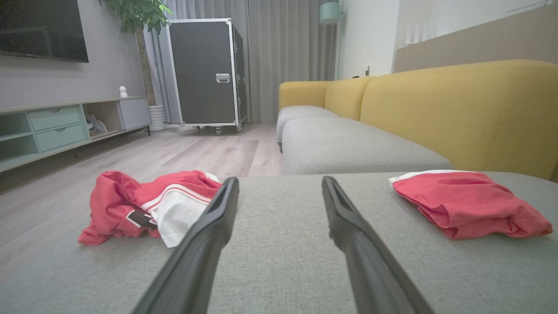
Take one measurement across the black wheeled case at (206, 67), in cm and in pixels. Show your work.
Actual span ≈ 119.3 cm
Opposite edges: (204, 19), (209, 126)
Span in the image = √((209 − 204)² + (126 − 19)²) = 107 px
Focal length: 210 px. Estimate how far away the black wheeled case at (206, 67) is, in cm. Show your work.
Depth = focal length × actual span / span in the image = 210 × 119.3 / 107 = 234.1 cm
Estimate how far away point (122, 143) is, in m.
2.392
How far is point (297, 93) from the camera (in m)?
2.893
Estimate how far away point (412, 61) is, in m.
1.551
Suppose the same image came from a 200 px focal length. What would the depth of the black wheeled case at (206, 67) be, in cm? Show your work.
Depth = focal length × actual span / span in the image = 200 × 119.3 / 107 = 223.0 cm
